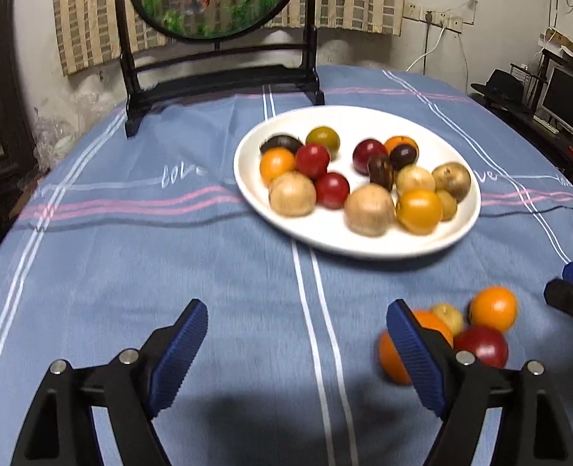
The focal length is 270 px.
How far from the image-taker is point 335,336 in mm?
168

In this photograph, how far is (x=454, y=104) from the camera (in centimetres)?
44.8

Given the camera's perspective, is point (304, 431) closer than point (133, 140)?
Yes

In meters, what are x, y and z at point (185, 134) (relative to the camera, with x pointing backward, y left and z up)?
(-0.358, 0.148, 0.141)

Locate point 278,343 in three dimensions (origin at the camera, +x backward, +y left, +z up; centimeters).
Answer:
(-16.5, 0.5, -7.1)

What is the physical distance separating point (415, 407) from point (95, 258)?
0.284 metres

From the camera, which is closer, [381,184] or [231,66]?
[381,184]

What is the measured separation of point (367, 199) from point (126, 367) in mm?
196

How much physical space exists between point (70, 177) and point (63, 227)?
0.112 m

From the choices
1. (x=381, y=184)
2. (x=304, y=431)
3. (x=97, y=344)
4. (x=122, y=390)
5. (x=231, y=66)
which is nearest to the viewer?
(x=122, y=390)

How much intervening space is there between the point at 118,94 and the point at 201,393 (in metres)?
1.292

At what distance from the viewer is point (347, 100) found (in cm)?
44.5

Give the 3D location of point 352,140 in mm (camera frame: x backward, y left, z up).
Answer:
(-327, -84, 118)

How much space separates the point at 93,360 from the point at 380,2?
4.009 feet

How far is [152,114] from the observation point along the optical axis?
1.459 ft

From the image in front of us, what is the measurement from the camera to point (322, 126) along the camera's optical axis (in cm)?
28.1

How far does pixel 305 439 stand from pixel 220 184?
0.230 metres

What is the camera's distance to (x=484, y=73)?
965 mm

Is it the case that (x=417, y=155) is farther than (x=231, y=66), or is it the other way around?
(x=231, y=66)

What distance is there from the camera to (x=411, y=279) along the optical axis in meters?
0.195

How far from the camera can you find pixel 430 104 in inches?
17.07

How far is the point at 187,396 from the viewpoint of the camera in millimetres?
139

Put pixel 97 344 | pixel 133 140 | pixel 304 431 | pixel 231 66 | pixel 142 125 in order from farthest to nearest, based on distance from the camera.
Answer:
1. pixel 231 66
2. pixel 142 125
3. pixel 133 140
4. pixel 97 344
5. pixel 304 431
